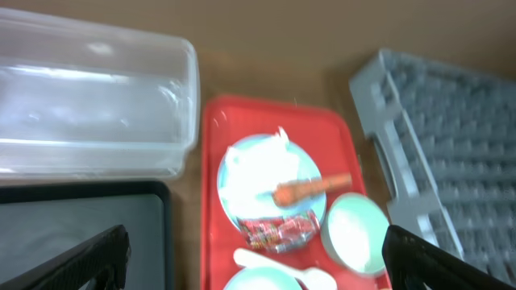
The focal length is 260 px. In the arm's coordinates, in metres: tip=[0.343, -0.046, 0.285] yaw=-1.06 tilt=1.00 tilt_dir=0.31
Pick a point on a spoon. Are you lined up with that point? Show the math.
Spoon: pixel (247, 257)
Where the gripper would land if lowered vertically: (188, 276)
Offset right in the image ≈ 0.077 m
Offset up in the image ≈ 0.025 m
Image right, in the arm's axes = (cos(yaw), sin(yaw)) = (cos(-1.06), sin(-1.06)) = (0.489, -0.872)
Image up, in the arm's axes = (-sin(yaw), cos(yaw)) = (0.872, 0.489)
Move = offset right × image right + offset up × image up = 0.077 × (0.489, -0.872) + 0.025 × (0.872, 0.489) = (0.059, -0.055) m
New position = tip + move = (0.343, -0.046) + (0.059, -0.055) = (0.402, -0.101) m
Length of the move = √(0.059² + (-0.055)²) = 0.081 m
Lined up (within 0.02 m)? 0.081 ≥ 0.02, so no
